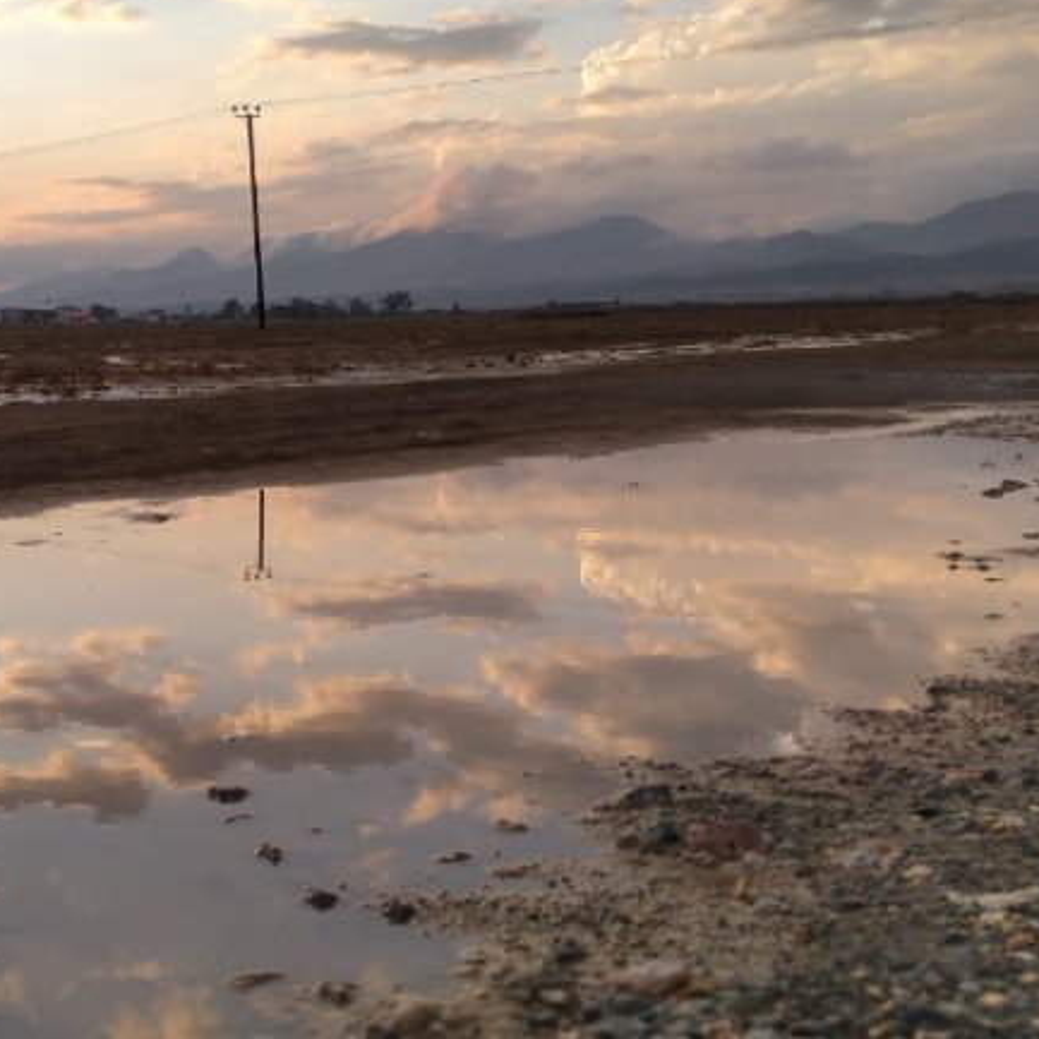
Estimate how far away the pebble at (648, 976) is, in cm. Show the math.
Opposite edges: (614, 976), (692, 976)
Physical size ≈ 28.1 cm
Apparent size = 692 − 614 = 78 px
Focal length ≈ 1400 px
Depth = focal length × physical size ÷ apparent size = 1400 × 28.1 ÷ 78 = 504.4 cm
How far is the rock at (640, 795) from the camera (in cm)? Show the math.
Opposite edges: (600, 806), (672, 791)
Physical size ≈ 37.3 cm
Apparent size = √((672 − 600)² + (806 − 791)²) = 74 px
Depth = focal length × physical size ÷ apparent size = 1400 × 37.3 ÷ 74 = 705.7 cm
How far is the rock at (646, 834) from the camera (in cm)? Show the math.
Opposite edges: (619, 847), (681, 825)
Physical size ≈ 30.8 cm
Apparent size = √((681 − 619)² + (847 − 825)²) = 66 px
Depth = focal length × physical size ÷ apparent size = 1400 × 30.8 ÷ 66 = 653.3 cm
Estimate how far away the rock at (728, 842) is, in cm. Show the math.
Opposite edges: (685, 840), (762, 840)
Physical size ≈ 35.1 cm
Apparent size = 762 − 685 = 77 px
Depth = focal length × physical size ÷ apparent size = 1400 × 35.1 ÷ 77 = 638.2 cm
